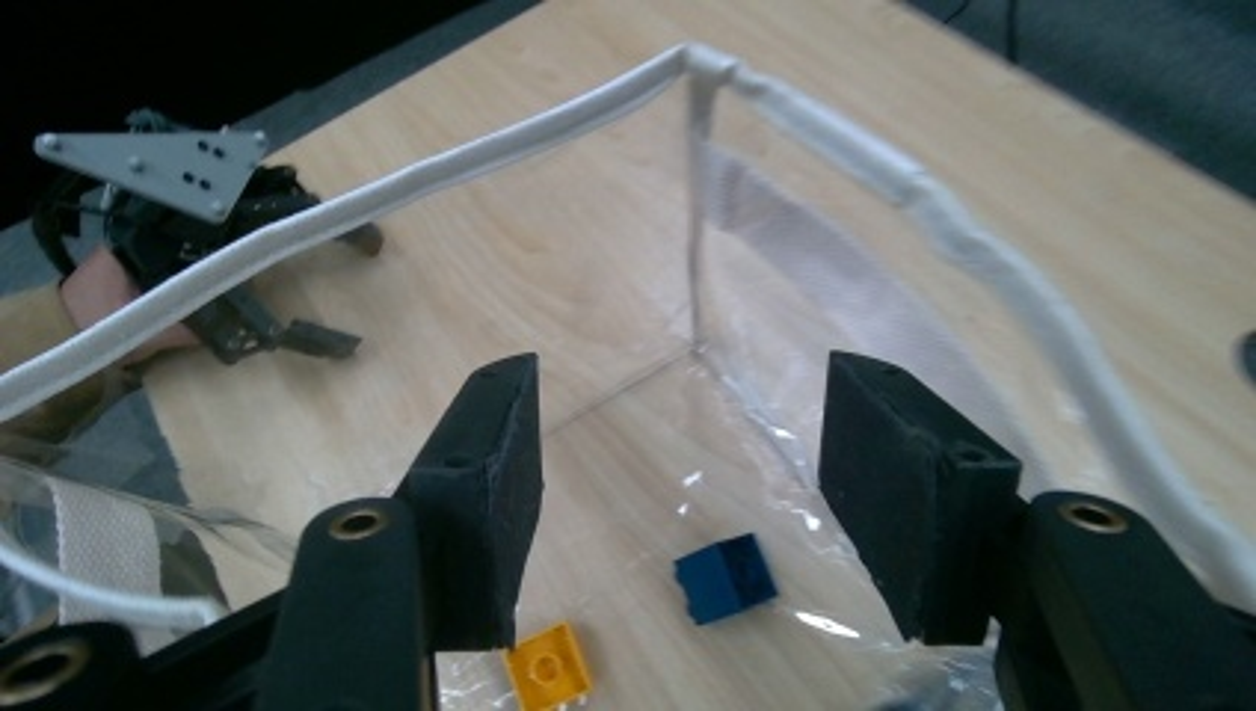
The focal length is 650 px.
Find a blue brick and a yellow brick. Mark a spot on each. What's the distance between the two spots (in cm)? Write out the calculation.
Blue brick: pixel (727, 576), depth ≈ 28.6 cm
Yellow brick: pixel (549, 662), depth ≈ 28.7 cm
Gap across the image ≈ 8.8 cm
Depth gap = 28.7 - 28.6 = 0.1 cm
Straight-line distance = sqrt(gap across the image^2 + depth gap^2) = sqrt(8.8^2 + 0.1^2) = 8.8 cm
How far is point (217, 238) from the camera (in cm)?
34.1
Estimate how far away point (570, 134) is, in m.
0.18
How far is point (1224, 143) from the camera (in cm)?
118.4
